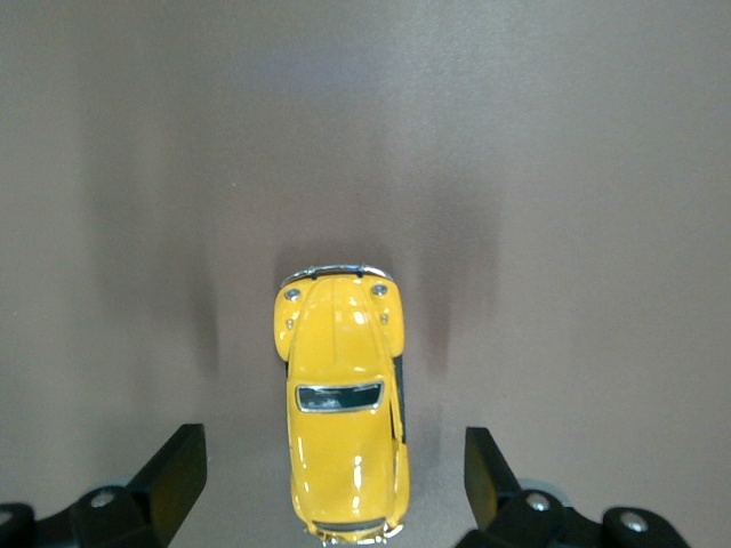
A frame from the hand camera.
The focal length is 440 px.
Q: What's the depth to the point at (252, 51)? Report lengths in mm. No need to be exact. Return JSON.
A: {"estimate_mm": 157}
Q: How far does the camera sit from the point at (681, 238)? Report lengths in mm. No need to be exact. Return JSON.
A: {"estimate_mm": 172}
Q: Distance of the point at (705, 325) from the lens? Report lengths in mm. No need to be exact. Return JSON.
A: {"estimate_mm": 177}
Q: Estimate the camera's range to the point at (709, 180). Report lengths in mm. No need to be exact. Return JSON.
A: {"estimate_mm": 169}
